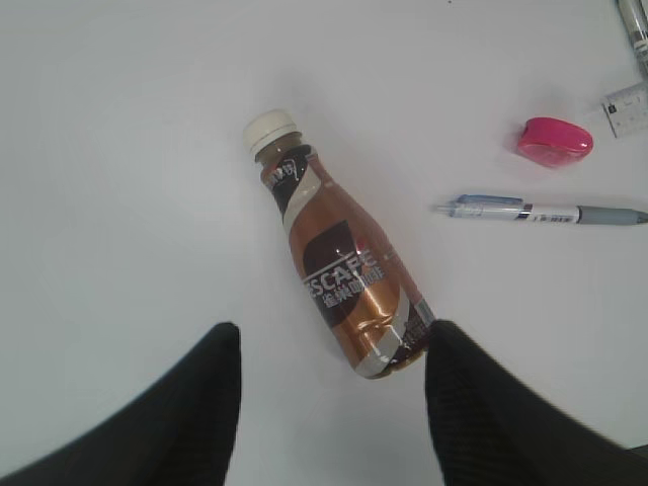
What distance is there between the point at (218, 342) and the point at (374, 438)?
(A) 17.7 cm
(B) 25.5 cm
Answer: B
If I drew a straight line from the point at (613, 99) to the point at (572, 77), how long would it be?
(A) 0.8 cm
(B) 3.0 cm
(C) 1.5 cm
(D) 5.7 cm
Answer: B
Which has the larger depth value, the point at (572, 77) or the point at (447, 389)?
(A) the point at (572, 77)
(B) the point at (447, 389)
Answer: A
